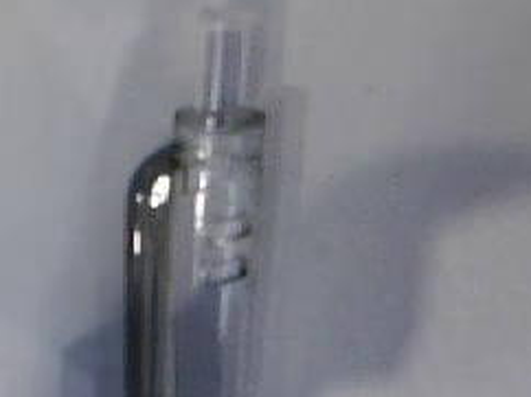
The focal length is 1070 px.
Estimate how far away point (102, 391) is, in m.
0.14
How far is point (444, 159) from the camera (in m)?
0.13
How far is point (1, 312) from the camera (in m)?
0.14
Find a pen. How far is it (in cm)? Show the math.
Position in the image: (194, 194)
Opposite edges: (127, 389), (243, 396)
Size in pixels = √((243 − 127)² + (396 − 389)²) = 116 px
Real size ≈ 1.4 cm
Distance = focal length × real size / size in pixels = 1070 × 1.4 / 116 = 12.9 cm
